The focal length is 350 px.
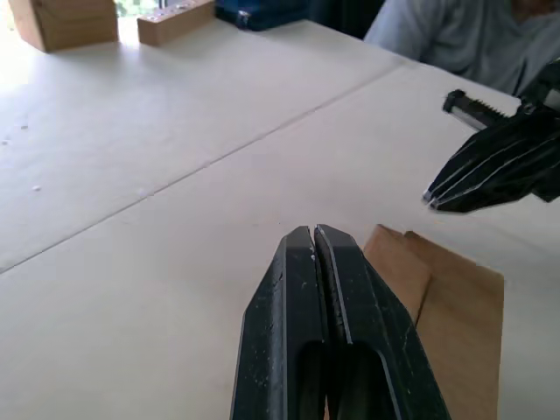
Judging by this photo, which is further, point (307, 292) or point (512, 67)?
point (512, 67)

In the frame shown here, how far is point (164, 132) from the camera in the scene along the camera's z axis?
341 mm

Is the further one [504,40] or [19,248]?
[504,40]

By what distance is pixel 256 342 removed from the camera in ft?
0.200

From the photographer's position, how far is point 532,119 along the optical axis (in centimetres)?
15.4

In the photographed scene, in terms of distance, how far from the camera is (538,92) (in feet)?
0.527

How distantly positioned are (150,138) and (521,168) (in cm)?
29.7

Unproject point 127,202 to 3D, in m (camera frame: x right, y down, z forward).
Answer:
(-0.118, -0.005, 0.265)

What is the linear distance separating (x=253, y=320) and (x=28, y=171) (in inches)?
11.31

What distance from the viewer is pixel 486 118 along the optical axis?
0.170 metres

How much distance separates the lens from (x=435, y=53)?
2.719ft

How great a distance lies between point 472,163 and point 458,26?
83.4cm

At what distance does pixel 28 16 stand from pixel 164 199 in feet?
0.989

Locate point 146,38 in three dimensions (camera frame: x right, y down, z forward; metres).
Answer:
(-0.181, -0.230, 0.462)

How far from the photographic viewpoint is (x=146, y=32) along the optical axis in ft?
1.495

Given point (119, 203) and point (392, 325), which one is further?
point (119, 203)

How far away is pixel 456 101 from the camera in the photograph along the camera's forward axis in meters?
0.179

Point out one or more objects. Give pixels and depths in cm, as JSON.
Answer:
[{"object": "box", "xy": [446, 297], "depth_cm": 14.1}]
